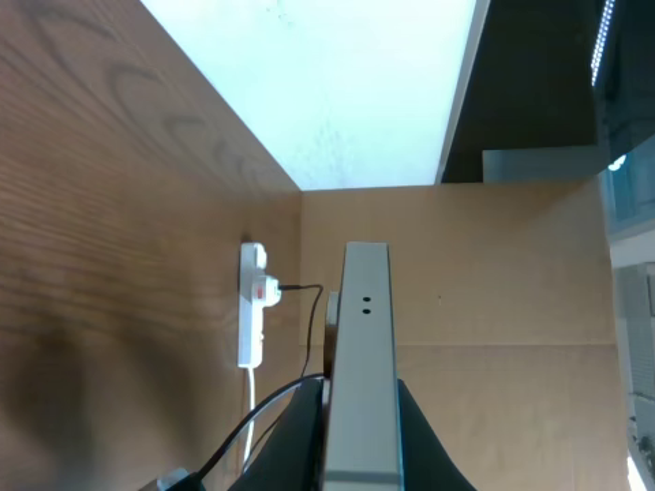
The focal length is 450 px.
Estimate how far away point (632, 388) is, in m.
3.065
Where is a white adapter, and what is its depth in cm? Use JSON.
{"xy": [258, 285], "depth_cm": 71.5}
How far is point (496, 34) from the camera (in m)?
0.683
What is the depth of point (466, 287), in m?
1.099
